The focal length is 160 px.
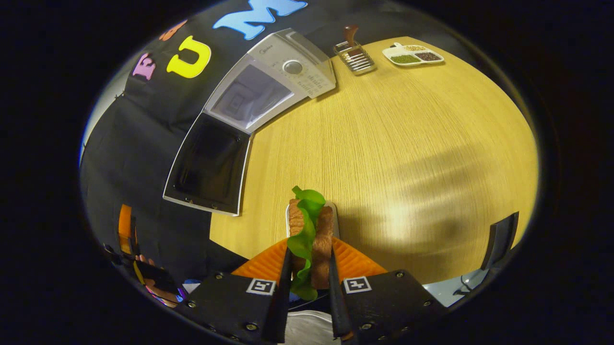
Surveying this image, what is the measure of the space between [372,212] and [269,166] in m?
0.289

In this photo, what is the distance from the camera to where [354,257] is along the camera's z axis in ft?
0.324

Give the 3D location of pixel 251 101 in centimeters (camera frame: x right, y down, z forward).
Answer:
(-17.5, -25.8, 40.1)

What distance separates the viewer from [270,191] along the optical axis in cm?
35.4

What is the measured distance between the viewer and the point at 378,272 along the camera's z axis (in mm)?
73

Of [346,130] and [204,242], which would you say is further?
[204,242]

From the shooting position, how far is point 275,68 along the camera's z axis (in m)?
0.263

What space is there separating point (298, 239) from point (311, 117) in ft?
1.085

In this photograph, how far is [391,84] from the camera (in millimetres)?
233

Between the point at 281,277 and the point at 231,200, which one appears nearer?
the point at 281,277

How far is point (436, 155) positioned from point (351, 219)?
0.160 meters

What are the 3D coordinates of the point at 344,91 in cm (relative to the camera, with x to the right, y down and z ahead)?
(8.7, -23.5, 31.8)

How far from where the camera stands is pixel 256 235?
1.093 ft

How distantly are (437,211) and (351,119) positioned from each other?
231 mm

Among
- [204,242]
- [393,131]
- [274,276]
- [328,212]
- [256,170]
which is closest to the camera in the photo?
[274,276]

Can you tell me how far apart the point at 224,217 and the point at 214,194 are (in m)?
0.181

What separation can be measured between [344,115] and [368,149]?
0.368 feet

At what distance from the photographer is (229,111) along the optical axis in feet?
1.443

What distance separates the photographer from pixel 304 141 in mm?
338

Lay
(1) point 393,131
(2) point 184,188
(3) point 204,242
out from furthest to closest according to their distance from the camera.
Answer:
(3) point 204,242
(2) point 184,188
(1) point 393,131

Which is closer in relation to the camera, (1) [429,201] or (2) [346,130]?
(1) [429,201]

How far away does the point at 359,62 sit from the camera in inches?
10.23

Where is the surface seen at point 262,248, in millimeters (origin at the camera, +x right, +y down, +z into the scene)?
(-105, 189, 305)
